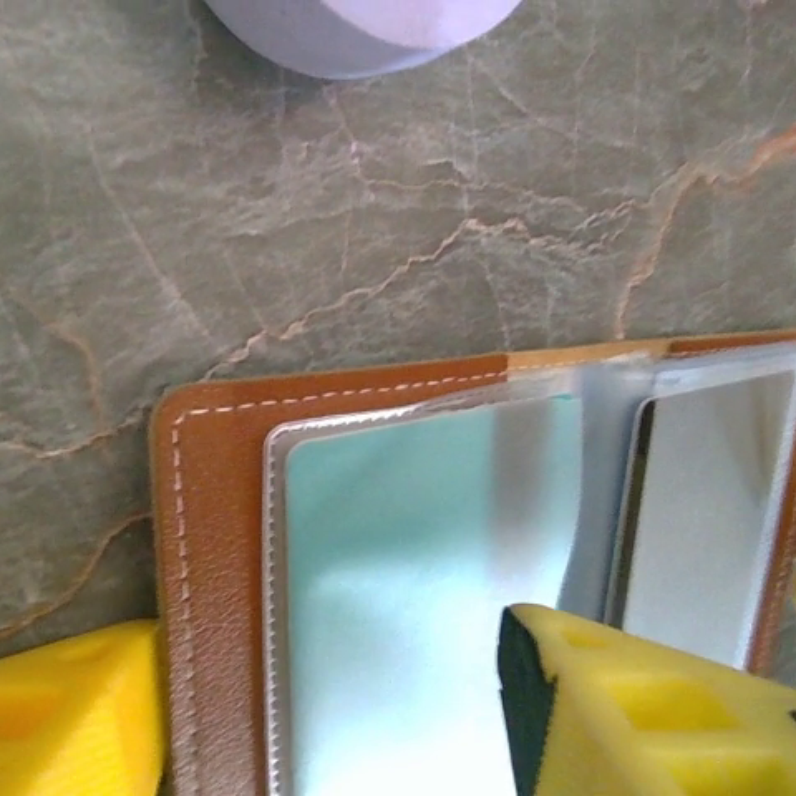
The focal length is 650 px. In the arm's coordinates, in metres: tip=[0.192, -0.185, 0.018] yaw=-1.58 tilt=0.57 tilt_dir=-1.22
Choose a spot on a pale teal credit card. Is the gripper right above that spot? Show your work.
Pale teal credit card: at (425, 581)
Where the gripper would land: (321, 620)
Error right in the picture ~ 0.019 m
Error up in the picture ~ 0.001 m
Picture right, in the arm's axes = (cos(yaw), sin(yaw)) = (cos(-1.58), sin(-1.58)) = (-0.009, -1.000)
Picture up, in the arm's axes = (-sin(yaw), cos(yaw)) = (1.000, -0.009)
Move = error right * picture right + error up * picture up = 0.019 * (-0.009, -1.000) + 0.001 * (1.000, -0.009) = (0.001, -0.019) m
Target = tip + move = (0.192, -0.185) + (0.001, -0.019) = (0.193, -0.204) m
Length of the move = sqrt(0.001**2 + (-0.019)**2) = 0.019 m
Lined up (within 0.02 m)? 0.019 < 0.02, so yes
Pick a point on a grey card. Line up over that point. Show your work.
Grey card: at (698, 498)
Where the gripper would land: (321, 620)
Error right in the picture ~ 0.095 m
Error up in the picture ~ -0.002 m
Picture right, in the arm's axes = (cos(yaw), sin(yaw)) = (cos(-1.58), sin(-1.58)) = (-0.009, -1.000)
Picture up, in the arm's axes = (-sin(yaw), cos(yaw)) = (1.000, -0.009)
Move = error right * picture right + error up * picture up = 0.095 * (-0.009, -1.000) + (-0.002) * (1.000, -0.009) = (-0.003, -0.095) m
Target = tip + move = (0.192, -0.185) + (-0.003, -0.095) = (0.189, -0.280) m
Length of the move = sqrt((-0.003)**2 + (-0.095)**2) = 0.095 m
Already lined up (within 0.02 m)? 0.095 >= 0.02, so no
